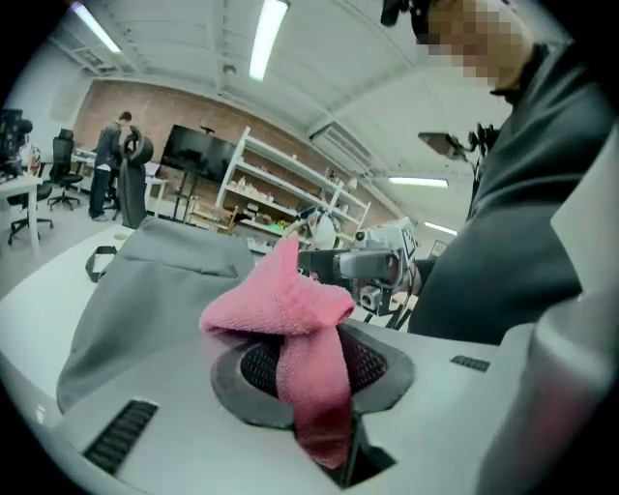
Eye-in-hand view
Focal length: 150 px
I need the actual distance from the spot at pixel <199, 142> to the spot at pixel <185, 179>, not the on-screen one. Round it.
Going straight from the spot at pixel <199, 142> to the spot at pixel <185, 179> covers 69 cm.
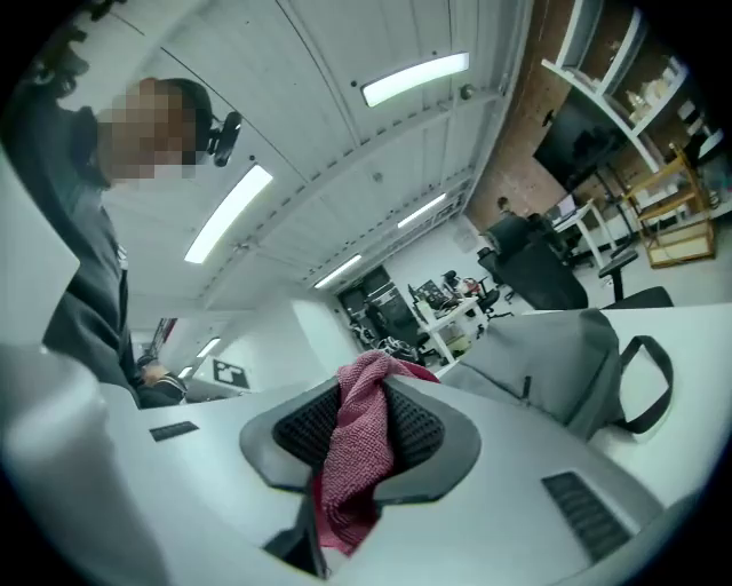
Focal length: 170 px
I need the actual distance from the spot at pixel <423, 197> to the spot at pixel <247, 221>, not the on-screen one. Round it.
Going straight from the spot at pixel <423, 197> to the spot at pixel <247, 221> covers 353 cm.
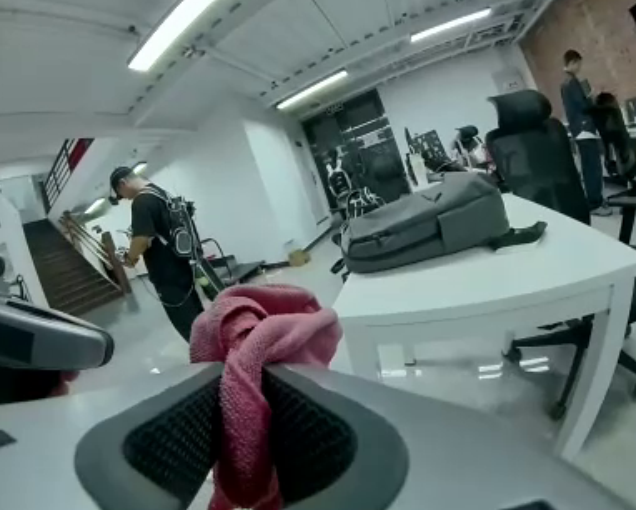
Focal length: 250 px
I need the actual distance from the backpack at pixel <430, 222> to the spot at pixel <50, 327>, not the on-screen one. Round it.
Going straight from the backpack at pixel <430, 222> to the spot at pixel <50, 327> covers 68 cm.
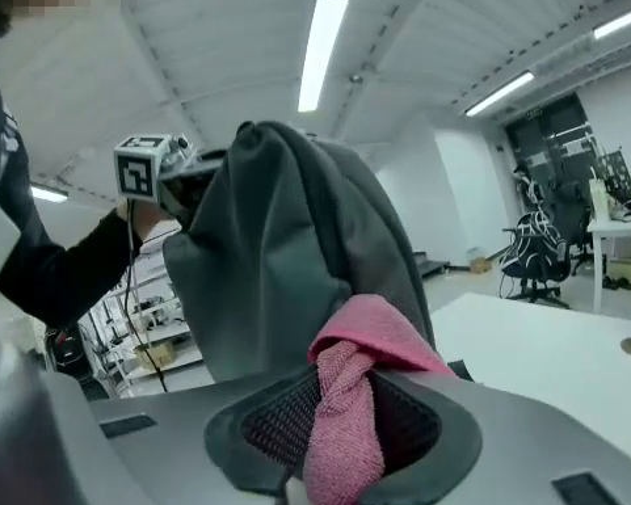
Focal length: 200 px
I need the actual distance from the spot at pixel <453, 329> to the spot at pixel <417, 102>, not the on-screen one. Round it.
Going straight from the spot at pixel <453, 329> to the spot at pixel <417, 102> covers 365 cm.
